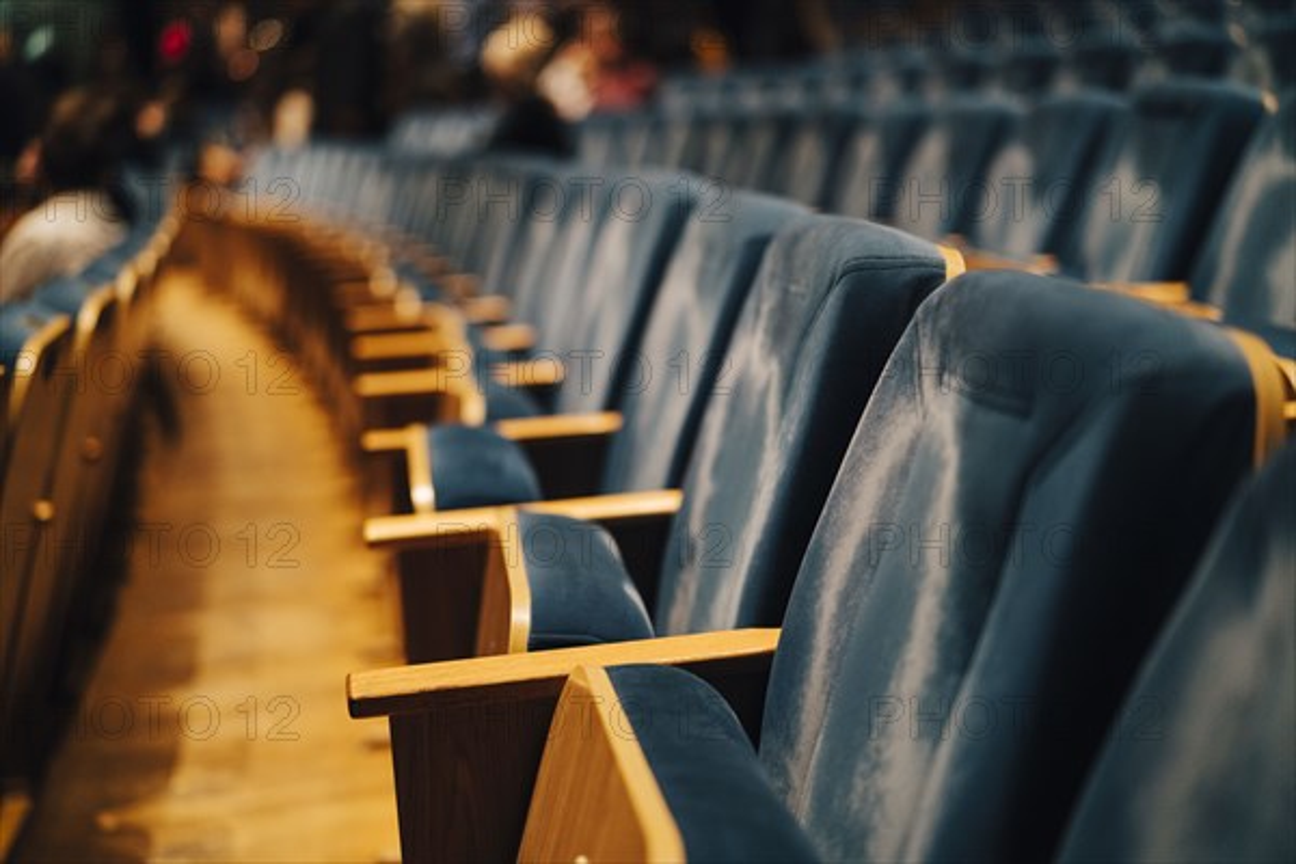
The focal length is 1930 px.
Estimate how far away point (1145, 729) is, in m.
1.237
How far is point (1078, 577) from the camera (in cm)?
129.4
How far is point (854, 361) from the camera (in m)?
1.704
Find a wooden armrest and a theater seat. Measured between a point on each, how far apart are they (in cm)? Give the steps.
Wooden armrest: at (541, 672), depth ≈ 161.2 cm
Theater seat: at (733, 456), depth ≈ 187.0 cm
Difference in the image plane ≈ 24.7 cm
Depth difference = 187.0 - 161.2 = 25.8 cm
Straight-line distance = √(difference in the image plane² + depth difference²) = √(24.7² + 25.8²) = 35.7 cm
